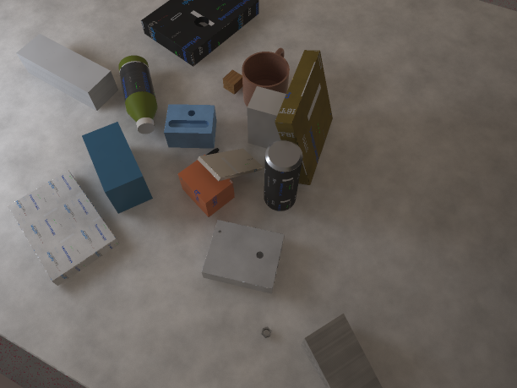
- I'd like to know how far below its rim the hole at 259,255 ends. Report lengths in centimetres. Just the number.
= 1
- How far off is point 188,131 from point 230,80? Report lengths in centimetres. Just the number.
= 15
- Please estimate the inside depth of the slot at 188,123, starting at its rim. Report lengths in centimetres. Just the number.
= 1
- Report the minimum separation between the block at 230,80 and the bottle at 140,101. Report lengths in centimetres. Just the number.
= 13
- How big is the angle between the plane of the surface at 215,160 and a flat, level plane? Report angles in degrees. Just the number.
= 37
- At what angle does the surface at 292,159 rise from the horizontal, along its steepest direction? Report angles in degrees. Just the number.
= 1
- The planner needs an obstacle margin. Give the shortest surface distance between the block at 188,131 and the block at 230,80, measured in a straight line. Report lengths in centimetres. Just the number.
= 7
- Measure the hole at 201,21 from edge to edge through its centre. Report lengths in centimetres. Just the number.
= 3
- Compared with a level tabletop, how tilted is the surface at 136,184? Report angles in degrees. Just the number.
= 90
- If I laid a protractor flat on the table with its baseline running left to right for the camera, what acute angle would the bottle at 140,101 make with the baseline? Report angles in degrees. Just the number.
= 74
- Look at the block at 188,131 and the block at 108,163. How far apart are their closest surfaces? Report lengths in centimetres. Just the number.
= 6
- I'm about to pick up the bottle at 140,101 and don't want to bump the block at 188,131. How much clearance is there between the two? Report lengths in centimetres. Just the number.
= 2
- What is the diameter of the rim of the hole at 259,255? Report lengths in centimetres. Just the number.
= 1
